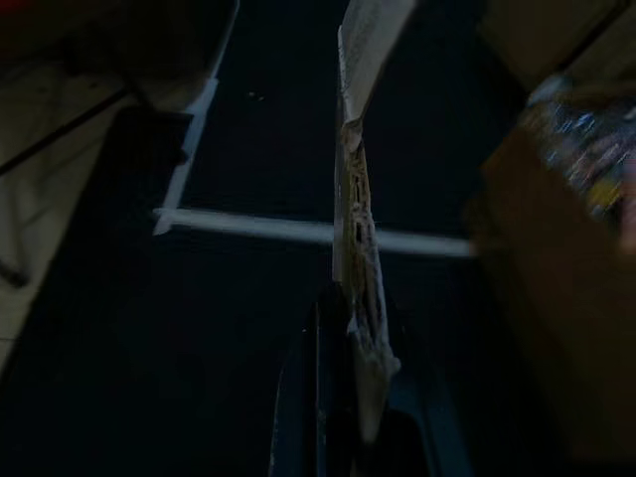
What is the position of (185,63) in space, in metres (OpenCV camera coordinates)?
(-0.316, -0.401, 0.941)

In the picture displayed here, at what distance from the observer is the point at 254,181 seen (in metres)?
0.843

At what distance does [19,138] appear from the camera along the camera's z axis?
0.901 meters

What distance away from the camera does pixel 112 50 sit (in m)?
0.713

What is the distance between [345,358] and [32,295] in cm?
85.7

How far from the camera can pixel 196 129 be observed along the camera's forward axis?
0.903 meters

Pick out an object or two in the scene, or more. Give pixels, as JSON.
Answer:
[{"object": "scrap", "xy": [360, 178]}]

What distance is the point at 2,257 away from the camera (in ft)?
2.517

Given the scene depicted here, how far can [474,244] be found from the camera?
795mm

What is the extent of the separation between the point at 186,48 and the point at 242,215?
1.396ft

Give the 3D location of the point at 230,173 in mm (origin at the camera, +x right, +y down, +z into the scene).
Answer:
(-190, -129, 850)

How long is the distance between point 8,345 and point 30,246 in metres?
0.196

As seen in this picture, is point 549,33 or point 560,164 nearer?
point 560,164

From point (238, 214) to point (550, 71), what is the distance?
73.9cm

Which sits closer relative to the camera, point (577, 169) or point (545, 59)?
point (577, 169)

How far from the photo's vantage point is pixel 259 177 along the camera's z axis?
84.9 cm

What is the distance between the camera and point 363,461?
0.064m
